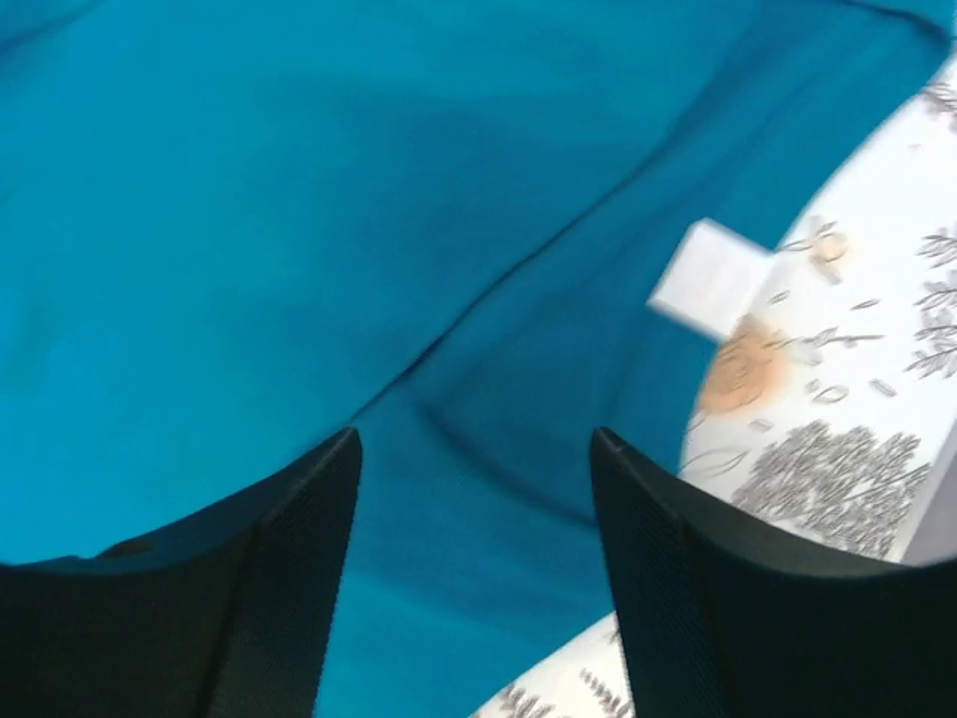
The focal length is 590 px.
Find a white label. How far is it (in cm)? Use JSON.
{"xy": [717, 278], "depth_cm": 16.1}
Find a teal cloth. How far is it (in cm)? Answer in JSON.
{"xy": [301, 225], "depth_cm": 16.3}
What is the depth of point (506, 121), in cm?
15.1
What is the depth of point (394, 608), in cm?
19.7
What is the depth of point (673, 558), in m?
0.083
